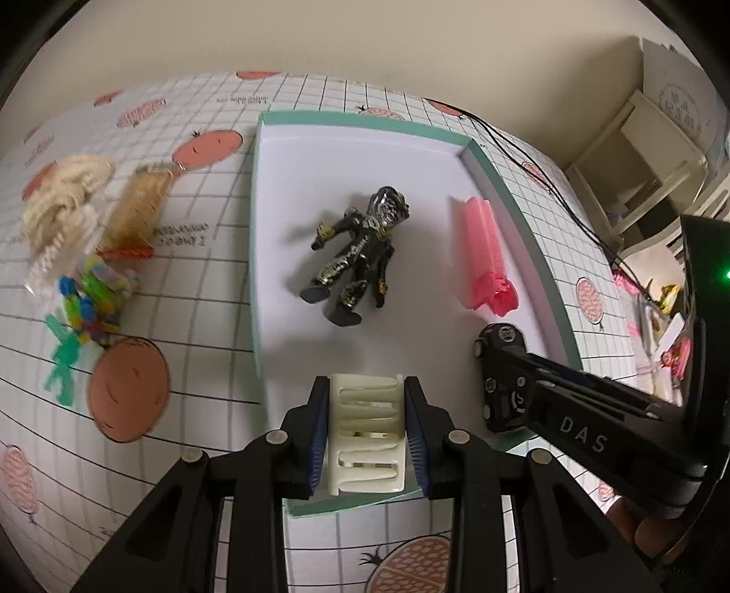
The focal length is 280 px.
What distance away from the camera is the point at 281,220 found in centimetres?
18.8

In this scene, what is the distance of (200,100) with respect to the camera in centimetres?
23.0

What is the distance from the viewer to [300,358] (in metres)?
0.157

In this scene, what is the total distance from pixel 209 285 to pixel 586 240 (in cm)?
47.9

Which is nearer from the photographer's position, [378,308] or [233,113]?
[378,308]

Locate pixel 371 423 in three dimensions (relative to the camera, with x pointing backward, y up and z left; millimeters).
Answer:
(-104, -42, -3)

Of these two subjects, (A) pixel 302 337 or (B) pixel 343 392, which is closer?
(B) pixel 343 392

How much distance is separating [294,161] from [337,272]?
0.133 meters

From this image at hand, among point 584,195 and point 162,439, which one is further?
point 584,195

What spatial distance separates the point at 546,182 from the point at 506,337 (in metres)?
0.358

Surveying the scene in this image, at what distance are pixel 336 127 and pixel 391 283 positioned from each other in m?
0.169

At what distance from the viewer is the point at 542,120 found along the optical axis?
37.5 centimetres

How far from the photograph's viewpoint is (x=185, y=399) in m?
0.132

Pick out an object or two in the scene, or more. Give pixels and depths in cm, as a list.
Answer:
- pink hair clip (484, 256): 19.8 cm
- black toy car (500, 361): 15.7 cm

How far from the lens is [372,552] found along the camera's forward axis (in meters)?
0.124

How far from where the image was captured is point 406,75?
0.341m

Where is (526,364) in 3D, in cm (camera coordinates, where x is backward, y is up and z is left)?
(-13.5, -2.7, -9.0)

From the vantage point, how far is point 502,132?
14.57 inches
